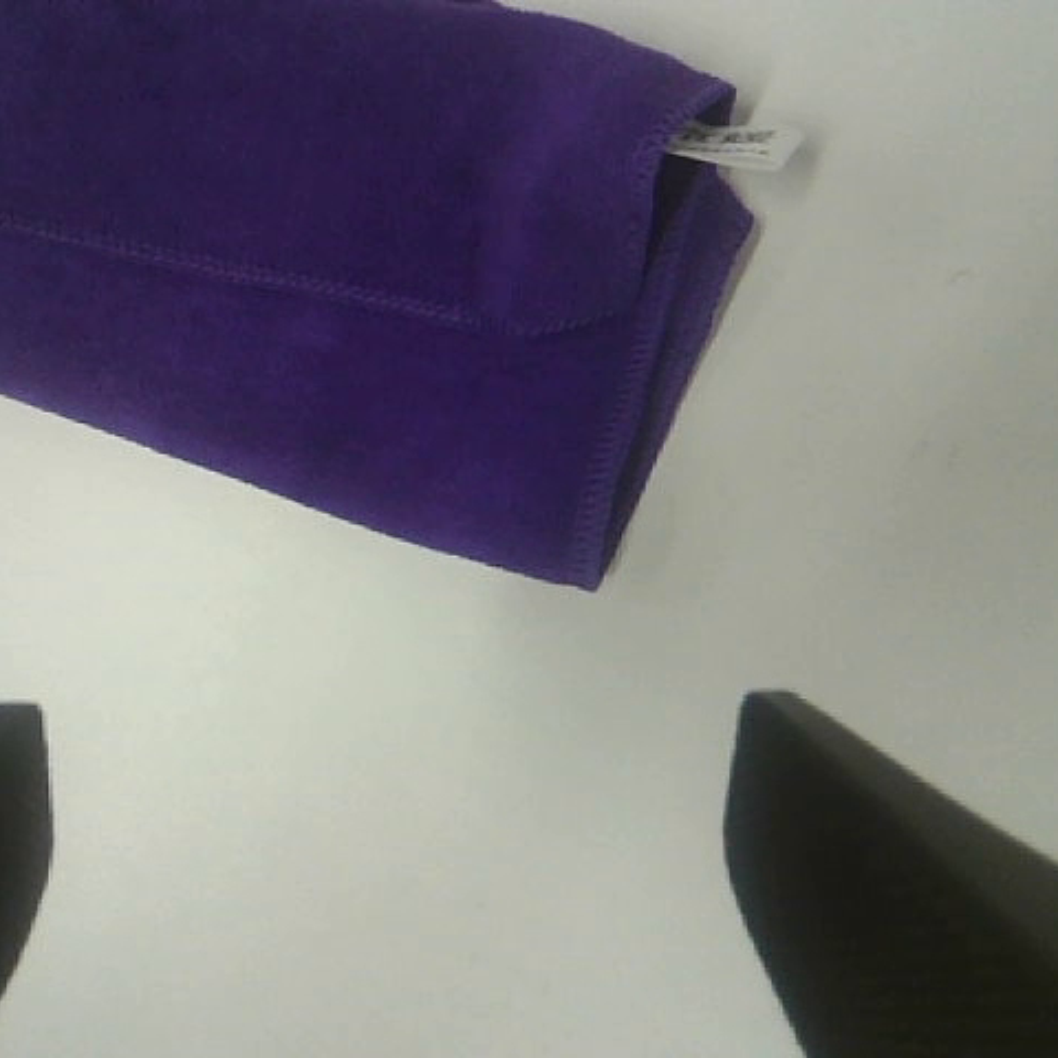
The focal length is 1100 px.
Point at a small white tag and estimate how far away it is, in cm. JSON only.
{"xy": [763, 148], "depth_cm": 25.5}
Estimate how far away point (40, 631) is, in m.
0.305
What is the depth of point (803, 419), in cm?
26.5
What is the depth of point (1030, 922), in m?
0.075
